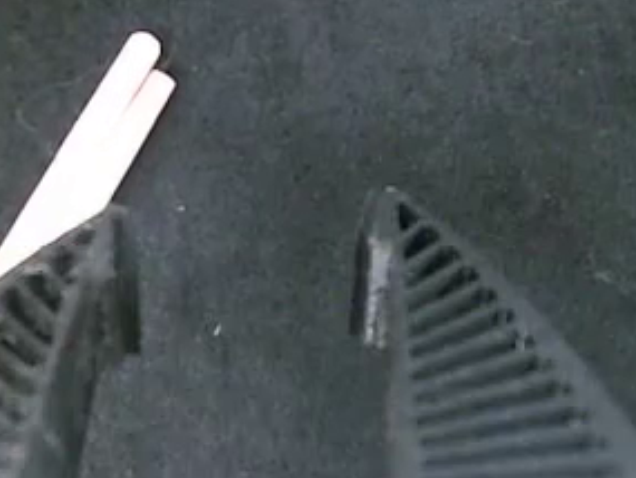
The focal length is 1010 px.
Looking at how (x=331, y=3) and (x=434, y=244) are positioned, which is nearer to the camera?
(x=434, y=244)

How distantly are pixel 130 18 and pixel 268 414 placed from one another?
0.223ft

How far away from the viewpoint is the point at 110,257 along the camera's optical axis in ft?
0.400

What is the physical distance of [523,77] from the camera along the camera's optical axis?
17.0cm

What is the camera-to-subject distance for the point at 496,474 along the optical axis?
92 millimetres

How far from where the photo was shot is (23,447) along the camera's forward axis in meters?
0.091

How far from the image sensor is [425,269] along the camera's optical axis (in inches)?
4.74

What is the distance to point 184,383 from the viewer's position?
0.533 ft

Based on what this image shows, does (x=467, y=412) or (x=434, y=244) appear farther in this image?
(x=434, y=244)

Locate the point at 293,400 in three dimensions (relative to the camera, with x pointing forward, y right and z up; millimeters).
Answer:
(164, -4, -25)

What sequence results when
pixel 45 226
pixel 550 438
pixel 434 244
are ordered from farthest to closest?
pixel 45 226 > pixel 434 244 > pixel 550 438

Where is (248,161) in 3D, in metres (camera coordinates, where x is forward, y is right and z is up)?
(0.165, -0.011, 0.012)

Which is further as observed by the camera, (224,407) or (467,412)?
(224,407)

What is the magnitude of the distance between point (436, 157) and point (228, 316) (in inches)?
1.67

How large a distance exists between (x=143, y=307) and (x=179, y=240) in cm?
1.2

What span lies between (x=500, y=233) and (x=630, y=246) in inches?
0.80

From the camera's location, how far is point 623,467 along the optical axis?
94mm

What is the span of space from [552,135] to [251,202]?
0.050m

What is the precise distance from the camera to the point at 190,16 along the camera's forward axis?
0.166m

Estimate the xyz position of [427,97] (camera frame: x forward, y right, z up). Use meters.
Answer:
(0.168, 0.018, 0.023)

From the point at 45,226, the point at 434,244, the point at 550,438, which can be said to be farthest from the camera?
the point at 45,226

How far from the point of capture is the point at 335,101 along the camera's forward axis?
16.7cm

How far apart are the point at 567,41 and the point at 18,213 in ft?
0.311
